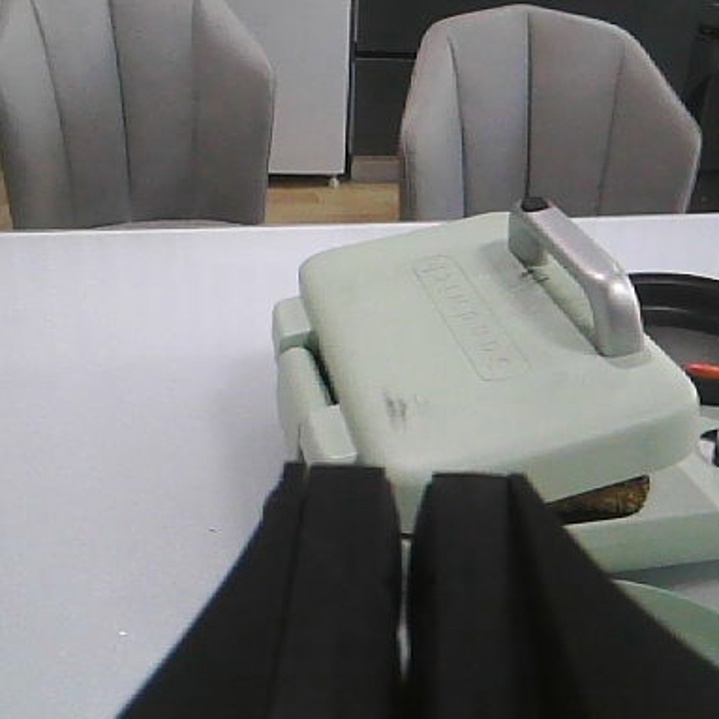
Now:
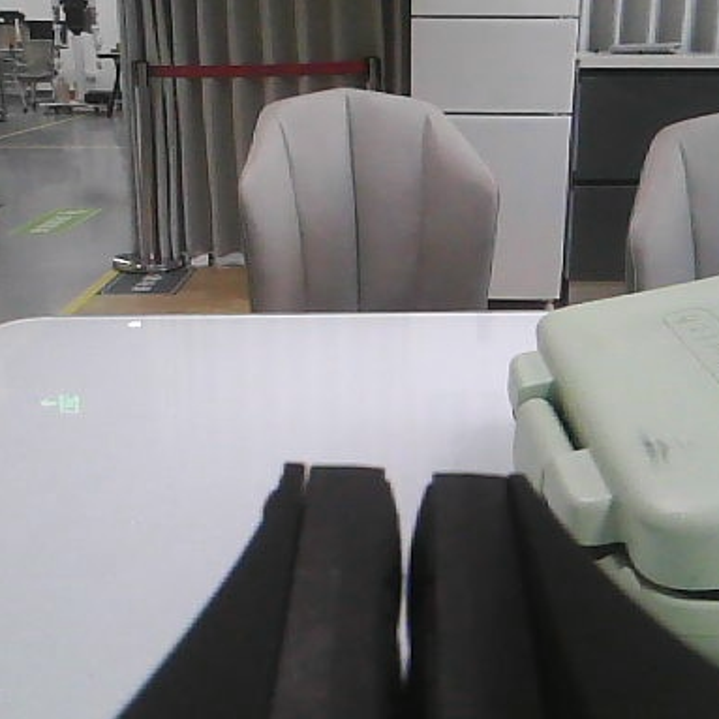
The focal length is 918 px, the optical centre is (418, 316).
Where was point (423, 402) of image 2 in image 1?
[193, 332]
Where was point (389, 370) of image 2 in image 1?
[158, 297]
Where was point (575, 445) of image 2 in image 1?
[330, 400]
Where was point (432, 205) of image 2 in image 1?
[205, 89]
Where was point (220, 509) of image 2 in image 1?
out of view
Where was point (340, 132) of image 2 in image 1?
[100, 7]
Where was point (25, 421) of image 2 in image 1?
out of view
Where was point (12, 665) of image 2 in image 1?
out of view
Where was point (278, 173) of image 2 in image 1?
[31, 52]
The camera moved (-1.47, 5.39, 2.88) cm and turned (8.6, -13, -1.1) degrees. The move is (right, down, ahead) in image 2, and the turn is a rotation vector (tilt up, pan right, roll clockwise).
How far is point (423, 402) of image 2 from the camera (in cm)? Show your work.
In image 1: (193, 332)
Lens distortion: small
With the camera's turn undone = (193, 332) rotated by (-8.6, 13, 1.1) degrees = (403, 467)
Disparity in y = 467 − 402 = 65 px
Pixels from centre = 467 − 316 = 151 px
Depth = (focal length × move down − pixels from centre × move ahead) ÷ disparity = (918 × 5.39 − 151 × 2.88) ÷ 65 = (4948.02 − 434.88) ÷ 65 = 4513.14 ÷ 65 = 69.4 cm
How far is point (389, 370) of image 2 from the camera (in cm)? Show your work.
In image 1: (158, 297)
Lens distortion: small
With the camera's turn undone = (158, 297) rotated by (-8.6, 13, 1.1) degrees = (371, 431)
Disparity in y = 431 − 370 = 61 px
Pixels from centre = 431 − 316 = 115 px
Depth = (focal length × move down − pixels from centre × move ahead) ÷ disparity = (918 × 5.39 − 115 × 2.88) ÷ 61 = (4948.02 − 331.2) ÷ 61 = 4616.82 ÷ 61 = 75.7 cm
